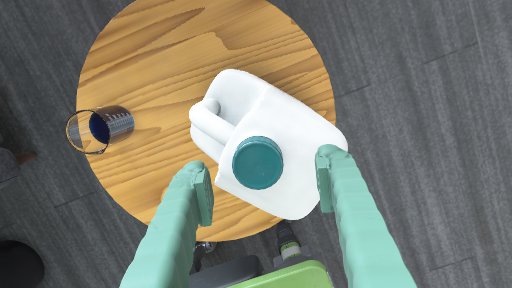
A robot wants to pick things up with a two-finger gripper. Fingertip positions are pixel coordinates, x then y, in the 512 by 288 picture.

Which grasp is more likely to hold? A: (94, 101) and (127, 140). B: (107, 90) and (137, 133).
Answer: A

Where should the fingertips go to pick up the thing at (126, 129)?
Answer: [[107, 103], [117, 149]]

